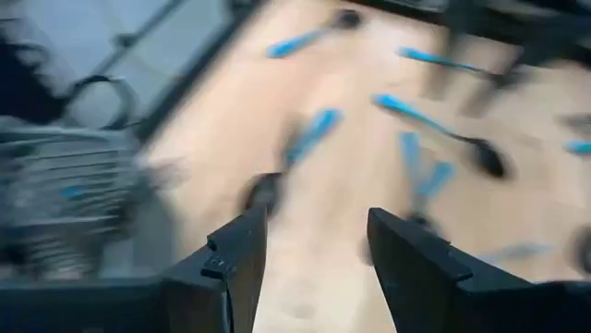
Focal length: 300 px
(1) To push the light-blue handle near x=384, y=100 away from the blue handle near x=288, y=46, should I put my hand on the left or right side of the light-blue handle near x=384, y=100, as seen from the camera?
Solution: Left.
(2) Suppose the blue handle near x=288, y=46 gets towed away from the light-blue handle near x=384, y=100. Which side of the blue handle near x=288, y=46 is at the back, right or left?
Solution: Right.
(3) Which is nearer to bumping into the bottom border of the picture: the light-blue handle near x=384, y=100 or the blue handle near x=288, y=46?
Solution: The light-blue handle.
